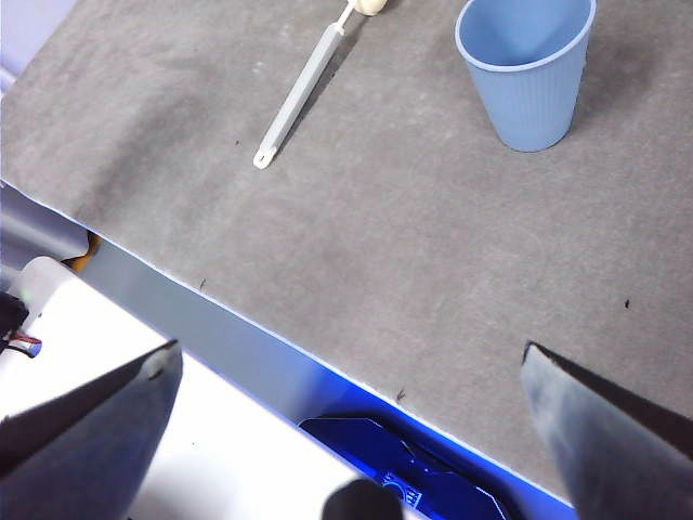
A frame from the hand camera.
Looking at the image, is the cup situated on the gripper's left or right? right
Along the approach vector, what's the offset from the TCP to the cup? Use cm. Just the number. 27.1
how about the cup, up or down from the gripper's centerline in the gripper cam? up
